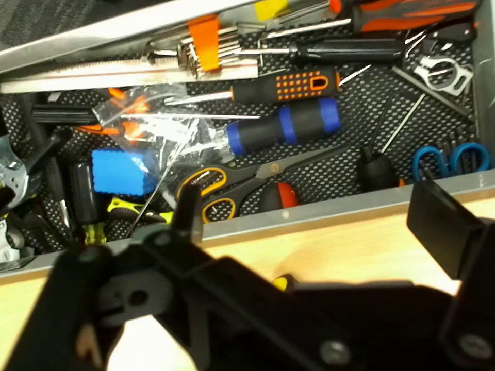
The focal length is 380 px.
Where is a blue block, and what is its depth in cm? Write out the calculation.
Position in the image: (122, 171)
Edges: (91, 170), (157, 174)
Span in pixels = √((157 − 91)² + (174 − 170)²) = 66 px
Real span ≈ 7.0 cm
Depth = focal length × real span ÷ span in pixels = 380 × 7.0 ÷ 66 = 40.3 cm
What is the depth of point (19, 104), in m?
0.40
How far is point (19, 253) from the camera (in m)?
0.44
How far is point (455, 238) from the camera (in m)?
0.13
